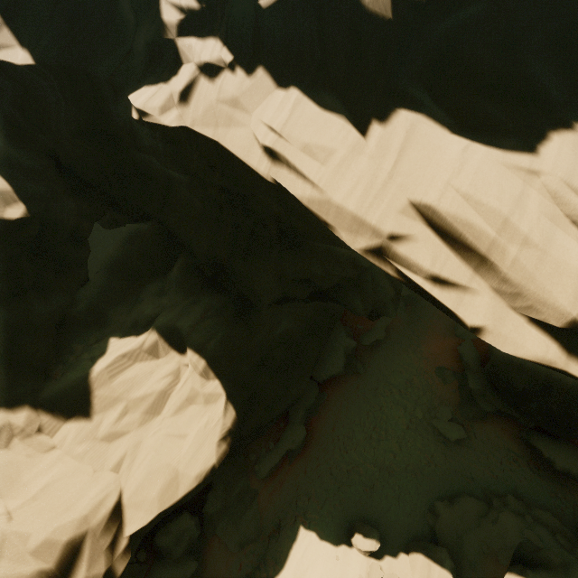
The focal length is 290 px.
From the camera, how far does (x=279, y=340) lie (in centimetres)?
1438

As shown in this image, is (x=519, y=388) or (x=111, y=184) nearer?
(x=111, y=184)

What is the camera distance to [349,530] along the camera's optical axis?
1318 cm

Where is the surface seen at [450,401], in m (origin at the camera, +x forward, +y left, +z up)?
(18.81, -10.49, -7.32)

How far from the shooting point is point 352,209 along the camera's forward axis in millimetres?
6766

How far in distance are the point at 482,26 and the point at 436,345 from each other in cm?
1935

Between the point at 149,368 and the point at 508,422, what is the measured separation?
2067 cm

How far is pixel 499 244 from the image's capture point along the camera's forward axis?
229 inches

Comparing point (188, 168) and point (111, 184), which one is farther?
point (111, 184)

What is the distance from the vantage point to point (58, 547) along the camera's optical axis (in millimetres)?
8281

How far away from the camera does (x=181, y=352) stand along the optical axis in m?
12.2

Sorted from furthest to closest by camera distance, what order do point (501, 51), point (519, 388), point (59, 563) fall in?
point (519, 388) → point (59, 563) → point (501, 51)

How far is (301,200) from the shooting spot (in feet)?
24.8

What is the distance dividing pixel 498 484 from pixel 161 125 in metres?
22.6

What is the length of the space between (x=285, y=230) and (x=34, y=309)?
32.9 ft

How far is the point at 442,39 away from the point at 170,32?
26.2ft

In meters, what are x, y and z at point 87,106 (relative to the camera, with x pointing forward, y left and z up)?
(10.71, 7.48, 6.78)

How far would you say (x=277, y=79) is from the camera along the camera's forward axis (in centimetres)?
820

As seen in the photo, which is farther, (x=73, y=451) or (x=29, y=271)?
(x=29, y=271)

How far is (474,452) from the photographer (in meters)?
16.7

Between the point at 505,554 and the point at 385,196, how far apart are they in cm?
1611

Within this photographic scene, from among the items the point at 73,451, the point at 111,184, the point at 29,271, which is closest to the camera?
the point at 73,451

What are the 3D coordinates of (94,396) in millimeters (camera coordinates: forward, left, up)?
(10688, 7197, -3958)
